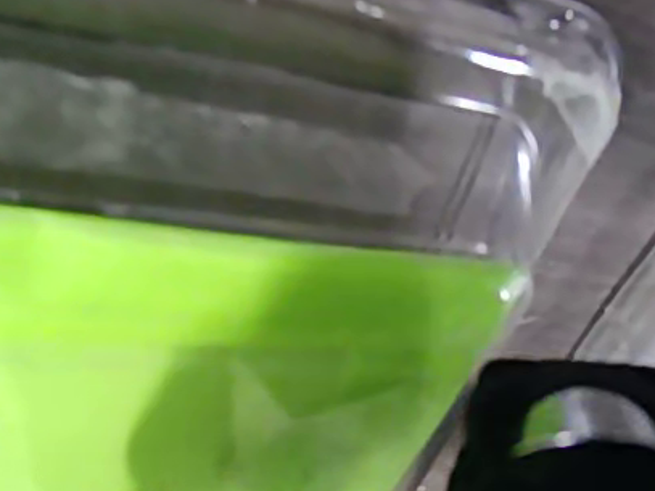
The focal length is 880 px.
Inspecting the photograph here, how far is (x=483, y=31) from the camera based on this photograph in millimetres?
94

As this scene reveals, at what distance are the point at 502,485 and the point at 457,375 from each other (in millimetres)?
42

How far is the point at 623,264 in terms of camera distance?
0.127m

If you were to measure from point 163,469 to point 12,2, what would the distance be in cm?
4.9

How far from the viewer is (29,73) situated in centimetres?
8.2

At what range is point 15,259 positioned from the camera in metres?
0.078

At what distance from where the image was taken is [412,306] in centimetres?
9.1

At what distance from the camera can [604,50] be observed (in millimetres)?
99

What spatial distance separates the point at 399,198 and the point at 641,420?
40 mm

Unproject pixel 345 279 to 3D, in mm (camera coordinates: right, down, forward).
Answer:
(2, 3, 87)

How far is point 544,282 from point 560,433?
0.071 metres

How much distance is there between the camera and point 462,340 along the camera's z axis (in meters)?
0.095

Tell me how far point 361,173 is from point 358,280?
11 mm

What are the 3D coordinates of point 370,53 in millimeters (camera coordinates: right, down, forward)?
(5, -19, 93)

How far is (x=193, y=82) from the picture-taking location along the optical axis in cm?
8.8

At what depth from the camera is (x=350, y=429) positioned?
0.333ft

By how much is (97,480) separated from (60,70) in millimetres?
44

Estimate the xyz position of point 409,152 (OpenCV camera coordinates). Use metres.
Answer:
(0.009, -0.010, 0.095)
